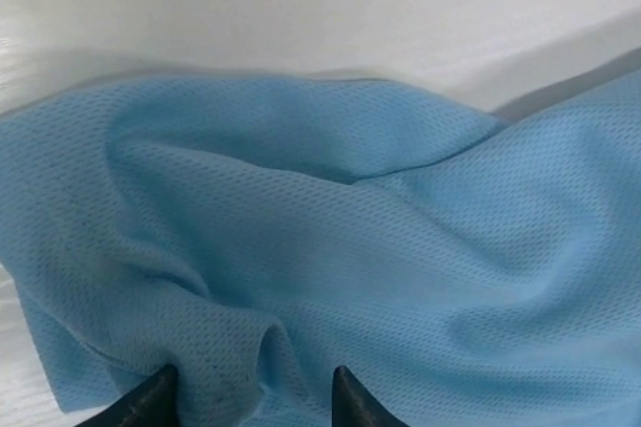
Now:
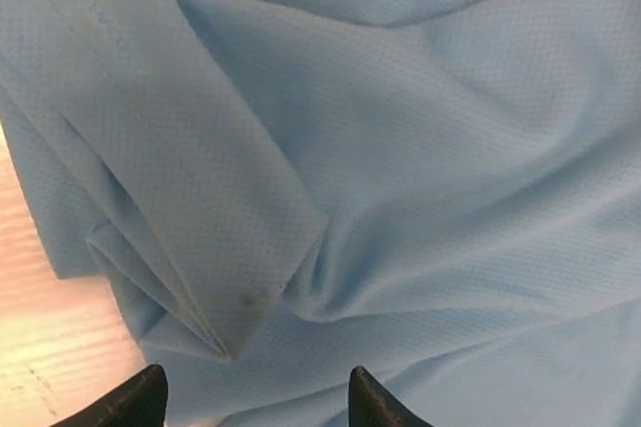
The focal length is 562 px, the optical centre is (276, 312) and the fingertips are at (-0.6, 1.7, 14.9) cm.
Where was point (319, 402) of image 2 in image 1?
out of view
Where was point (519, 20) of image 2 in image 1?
[494, 173]
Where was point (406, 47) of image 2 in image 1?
[388, 195]
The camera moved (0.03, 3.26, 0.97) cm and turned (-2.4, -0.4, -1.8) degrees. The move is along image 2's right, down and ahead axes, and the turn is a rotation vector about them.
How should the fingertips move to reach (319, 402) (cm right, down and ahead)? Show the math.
Match in image 1: out of view, so can't triangulate
Depth by eye ~ 20.1 cm
Right of the camera = (x - centre x) * depth / focal length = (319 - 276) * 20.1 / 562 = 1.5 cm
Down from the camera = (y - centre y) * depth / focal length = (402 - 312) * 20.1 / 562 = 3.2 cm
Offset = (right, down, depth) - fingertips = (1.5, 3.2, 20.1) - (-0.6, 1.7, 14.9) = (2.1, 1.5, 5.2) cm
Would the fingertips close on that exact spot? no
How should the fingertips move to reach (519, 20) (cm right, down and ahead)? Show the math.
Match in image 1: (494, 173)
Lens distortion: small
With the camera's turn undone = (494, 173) rotated by (2.4, 0.4, 1.8) degrees = (506, 154)
Disparity in y = 154 - 20 = 134 px
Pixels from centre = 154 - 312 = -158 px
Depth = (focal length * move down - pixels from centre * move ahead) / disparity = (562 * 3.26 - (-158) * 0.97) / 134 = (1832.12 - (-153.26)) / 134 = 1985.38 / 134 = 14.8 cm
Right of the camera = (x - centre x) * depth / focal length = (519 - 276) * 14.8 / 562 = 6.4 cm
Down from the camera = (y - centre y) * depth / focal length = (20 - 312) * 14.8 / 562 = -7.7 cm
Offset = (right, down, depth) - fingertips = (6.4, -7.7, 14.8) - (-0.6, 1.7, 14.9) = (7.0, -9.4, -0.1) cm
Would the fingertips close on that exact spot? no
